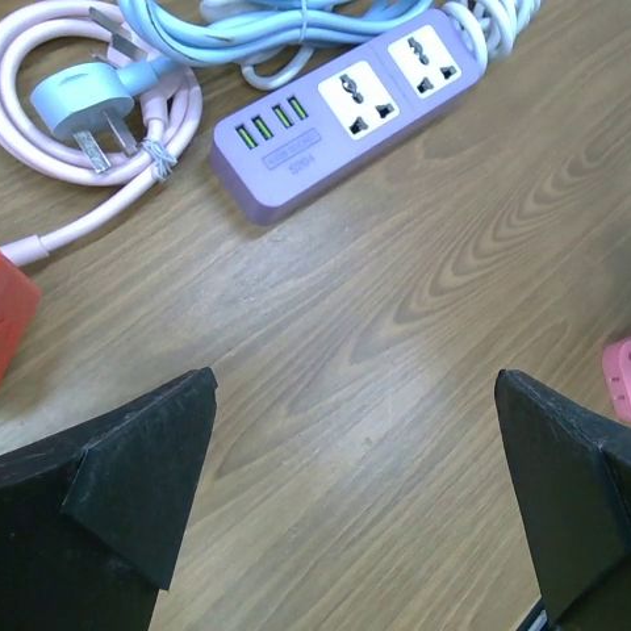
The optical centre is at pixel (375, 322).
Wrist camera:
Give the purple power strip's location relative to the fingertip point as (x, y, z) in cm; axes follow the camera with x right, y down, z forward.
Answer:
[-3.8, -10.2, 10.2]
